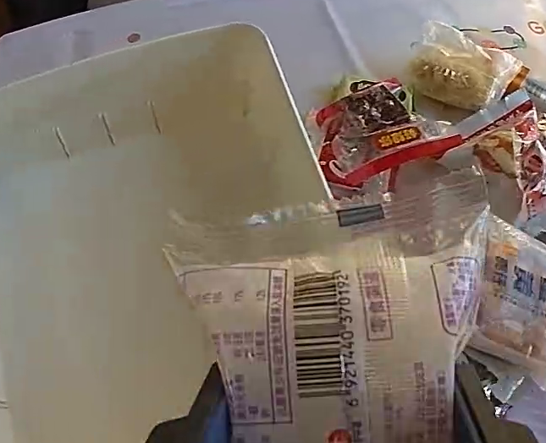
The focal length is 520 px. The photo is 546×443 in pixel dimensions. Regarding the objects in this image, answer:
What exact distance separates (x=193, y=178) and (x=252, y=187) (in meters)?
0.045

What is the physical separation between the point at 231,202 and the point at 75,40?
0.248 meters

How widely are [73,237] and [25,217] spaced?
0.154 feet

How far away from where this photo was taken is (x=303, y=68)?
0.438 m

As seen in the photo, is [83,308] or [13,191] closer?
[83,308]

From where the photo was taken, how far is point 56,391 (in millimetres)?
308

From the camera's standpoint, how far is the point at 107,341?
1.066 feet

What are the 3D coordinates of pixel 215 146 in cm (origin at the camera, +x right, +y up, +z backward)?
(-4.4, 5.7, -39.5)

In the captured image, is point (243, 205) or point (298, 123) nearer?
point (298, 123)

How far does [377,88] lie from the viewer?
38.2cm

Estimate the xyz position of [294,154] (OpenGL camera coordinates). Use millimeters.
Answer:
(13, 41, -320)

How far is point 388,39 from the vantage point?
1.509 feet

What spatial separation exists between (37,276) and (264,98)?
0.204 meters

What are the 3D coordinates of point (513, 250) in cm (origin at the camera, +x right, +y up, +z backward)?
(14.8, -1.7, -29.8)

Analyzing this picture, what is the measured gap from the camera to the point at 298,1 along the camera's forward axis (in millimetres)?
484

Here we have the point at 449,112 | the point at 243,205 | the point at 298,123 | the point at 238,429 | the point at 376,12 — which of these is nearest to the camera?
the point at 238,429

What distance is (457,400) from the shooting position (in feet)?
0.312

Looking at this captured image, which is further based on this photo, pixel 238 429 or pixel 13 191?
pixel 13 191

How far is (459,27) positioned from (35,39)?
0.424m

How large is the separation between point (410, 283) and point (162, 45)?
284 millimetres

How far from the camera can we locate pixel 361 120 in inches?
14.19

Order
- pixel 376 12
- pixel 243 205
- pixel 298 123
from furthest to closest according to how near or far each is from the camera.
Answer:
pixel 376 12, pixel 243 205, pixel 298 123

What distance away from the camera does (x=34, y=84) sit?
323mm
